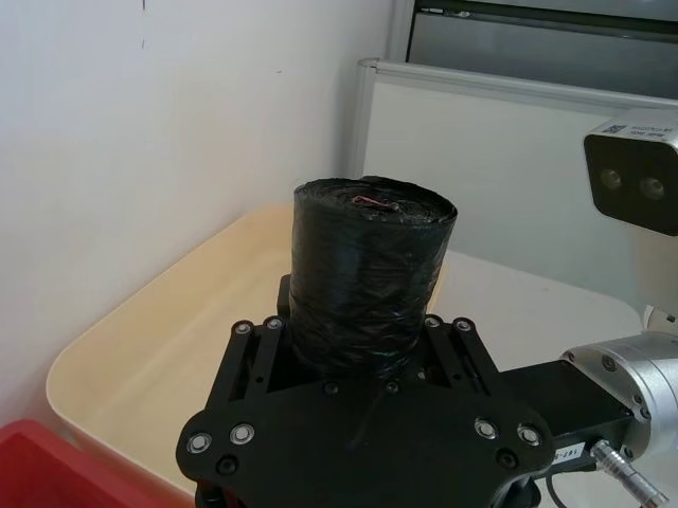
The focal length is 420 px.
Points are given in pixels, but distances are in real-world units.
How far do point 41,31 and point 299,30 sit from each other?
1.290ft

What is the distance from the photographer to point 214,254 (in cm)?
51.4

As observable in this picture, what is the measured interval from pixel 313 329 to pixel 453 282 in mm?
555

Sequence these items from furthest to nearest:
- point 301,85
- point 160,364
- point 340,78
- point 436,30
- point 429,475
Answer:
point 436,30
point 340,78
point 301,85
point 160,364
point 429,475

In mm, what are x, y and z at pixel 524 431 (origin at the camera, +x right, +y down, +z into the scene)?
(48, 46, 107)

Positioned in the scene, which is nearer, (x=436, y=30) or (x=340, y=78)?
(x=340, y=78)

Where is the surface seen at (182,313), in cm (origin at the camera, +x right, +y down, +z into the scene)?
(-17.7, 6.7, 47.3)

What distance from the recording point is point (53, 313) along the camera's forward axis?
331mm

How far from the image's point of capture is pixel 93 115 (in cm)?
32.3

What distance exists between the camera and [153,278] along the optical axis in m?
0.442

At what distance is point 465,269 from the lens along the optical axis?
0.689 m

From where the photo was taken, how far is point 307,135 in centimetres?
73.9

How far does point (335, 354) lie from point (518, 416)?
0.182 feet

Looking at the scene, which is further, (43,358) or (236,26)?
(236,26)

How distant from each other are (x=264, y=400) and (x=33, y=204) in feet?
0.895

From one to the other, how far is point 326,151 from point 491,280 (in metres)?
0.416

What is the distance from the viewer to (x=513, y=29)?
110.7cm

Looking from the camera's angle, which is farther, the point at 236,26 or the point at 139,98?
the point at 236,26

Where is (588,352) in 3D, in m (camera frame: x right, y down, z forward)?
(0.121, 0.048, 0.201)

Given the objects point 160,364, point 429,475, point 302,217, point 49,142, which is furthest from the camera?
point 160,364

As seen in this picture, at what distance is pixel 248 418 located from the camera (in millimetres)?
113

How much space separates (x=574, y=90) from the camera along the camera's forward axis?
76.2 centimetres

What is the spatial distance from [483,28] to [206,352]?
1.128m
